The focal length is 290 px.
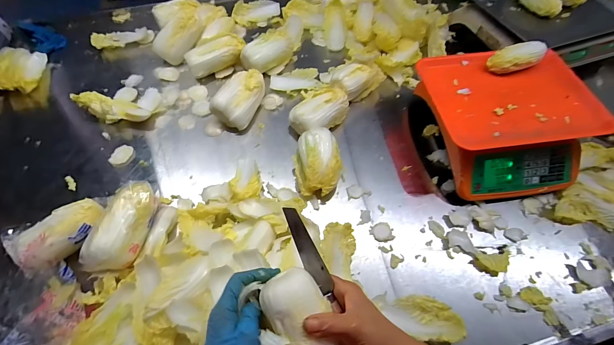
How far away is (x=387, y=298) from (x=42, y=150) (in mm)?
742

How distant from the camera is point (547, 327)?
44.0 cm

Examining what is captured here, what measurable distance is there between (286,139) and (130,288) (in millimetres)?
388

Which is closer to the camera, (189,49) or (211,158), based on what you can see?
(211,158)

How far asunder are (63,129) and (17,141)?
85mm

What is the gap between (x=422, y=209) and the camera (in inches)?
21.93

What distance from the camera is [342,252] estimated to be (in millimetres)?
482

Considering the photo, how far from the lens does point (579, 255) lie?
1.613 feet

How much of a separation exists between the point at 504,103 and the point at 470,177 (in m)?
0.155

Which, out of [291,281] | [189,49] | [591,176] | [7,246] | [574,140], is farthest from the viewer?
[189,49]

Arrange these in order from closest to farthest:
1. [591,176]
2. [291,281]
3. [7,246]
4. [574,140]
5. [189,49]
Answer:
[291,281]
[7,246]
[574,140]
[591,176]
[189,49]

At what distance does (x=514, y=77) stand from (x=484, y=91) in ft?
0.248

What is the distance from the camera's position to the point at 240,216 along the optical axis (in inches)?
20.08

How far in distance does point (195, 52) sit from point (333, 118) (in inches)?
14.29

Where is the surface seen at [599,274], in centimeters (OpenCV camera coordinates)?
(46.7, 16.3, 47.0)

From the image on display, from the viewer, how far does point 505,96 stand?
55.6 cm

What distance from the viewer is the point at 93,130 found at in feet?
2.094

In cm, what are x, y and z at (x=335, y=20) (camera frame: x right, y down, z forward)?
(7.6, -40.5, 78.2)

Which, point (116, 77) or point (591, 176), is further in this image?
point (116, 77)

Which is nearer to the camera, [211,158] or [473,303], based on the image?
[473,303]

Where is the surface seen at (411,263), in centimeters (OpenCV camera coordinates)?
(17.8, 15.5, 50.0)

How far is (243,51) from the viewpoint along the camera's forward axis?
0.687m

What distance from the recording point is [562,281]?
475 mm
